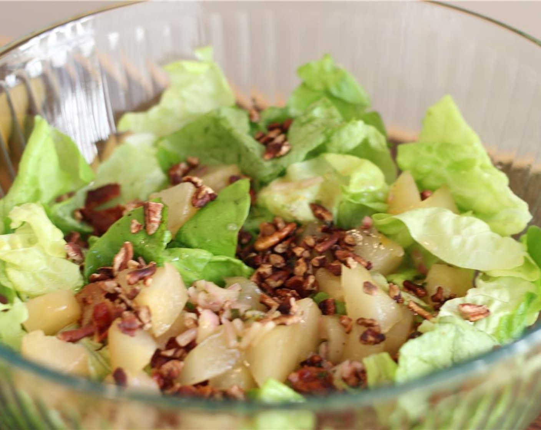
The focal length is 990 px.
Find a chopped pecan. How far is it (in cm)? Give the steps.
Location: (274, 237)
Edges: (254, 247), (296, 225)
Apparent span = √((296 − 254)² + (247 − 225)²) = 47 px
True span ≈ 2.1 cm
Depth = focal length × true span ÷ apparent span = 990 × 2.1 ÷ 47 = 44.2 cm
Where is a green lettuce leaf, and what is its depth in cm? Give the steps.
Location: (455, 238)
Edges: (375, 215), (523, 259)
Apparent span = √((523 − 375)² + (259 − 215)²) = 154 px
True span ≈ 6.5 cm
Depth = focal length × true span ÷ apparent span = 990 × 6.5 ÷ 154 = 41.8 cm
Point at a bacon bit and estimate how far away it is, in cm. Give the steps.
Location: (311, 381)
Edges: (287, 378), (332, 382)
Apparent span = √((332 − 287)² + (382 − 378)²) = 45 px
True span ≈ 1.6 cm
Depth = focal length × true span ÷ apparent span = 990 × 1.6 ÷ 45 = 35.2 cm
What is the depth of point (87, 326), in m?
0.38
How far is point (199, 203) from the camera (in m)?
0.43
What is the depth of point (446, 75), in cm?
51.0
